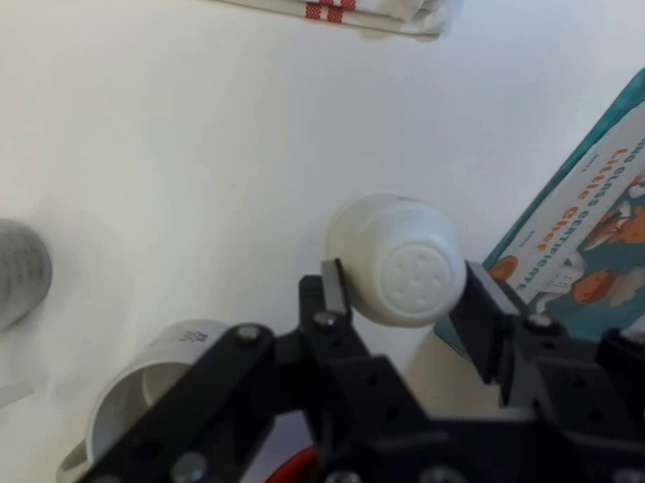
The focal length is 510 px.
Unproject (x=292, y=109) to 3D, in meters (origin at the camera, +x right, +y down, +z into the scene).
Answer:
(-0.020, -0.086, 0.331)

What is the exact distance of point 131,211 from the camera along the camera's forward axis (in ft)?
1.072

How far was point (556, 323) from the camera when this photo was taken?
0.428 ft

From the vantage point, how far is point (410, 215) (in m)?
0.154

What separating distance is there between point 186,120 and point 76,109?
0.230ft

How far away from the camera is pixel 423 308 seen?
15.0cm

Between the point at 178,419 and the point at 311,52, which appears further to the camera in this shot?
the point at 311,52

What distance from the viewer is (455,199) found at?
340mm

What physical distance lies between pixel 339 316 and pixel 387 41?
10.10 inches

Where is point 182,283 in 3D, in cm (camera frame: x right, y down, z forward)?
(-9.1, 2.8, 33.1)

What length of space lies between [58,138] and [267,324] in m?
0.180

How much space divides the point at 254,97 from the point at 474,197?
0.158 metres

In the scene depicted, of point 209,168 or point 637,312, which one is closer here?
point 637,312

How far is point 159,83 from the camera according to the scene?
325mm

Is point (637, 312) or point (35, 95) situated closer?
point (637, 312)

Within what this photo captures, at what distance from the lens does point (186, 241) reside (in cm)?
33.0

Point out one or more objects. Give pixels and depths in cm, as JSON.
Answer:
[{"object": "shaker", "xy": [395, 259], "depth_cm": 14.6}]

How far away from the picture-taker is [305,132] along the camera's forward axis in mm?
332
